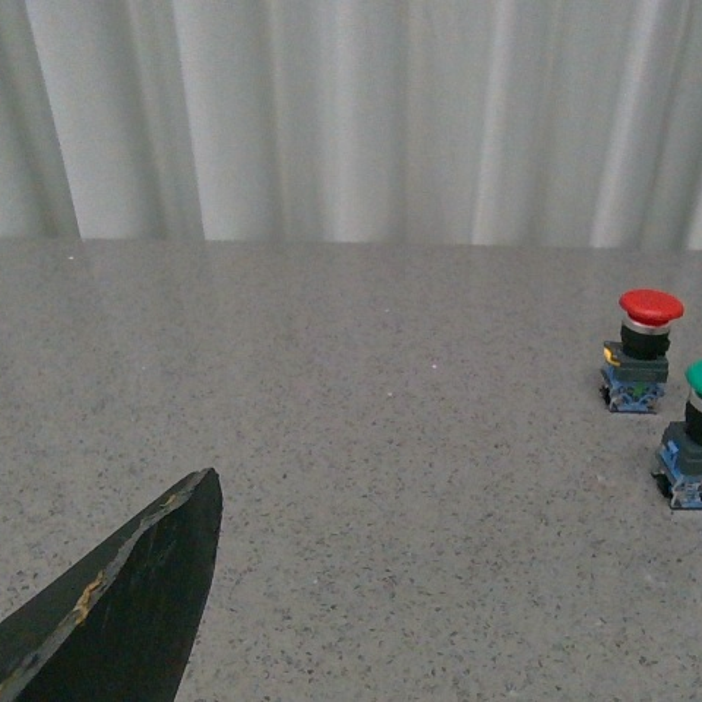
* **L/R offset from the gripper to the red button (cm; positive means right):** 14.6
* **forward end effector travel left to the red button (cm):** 24.2
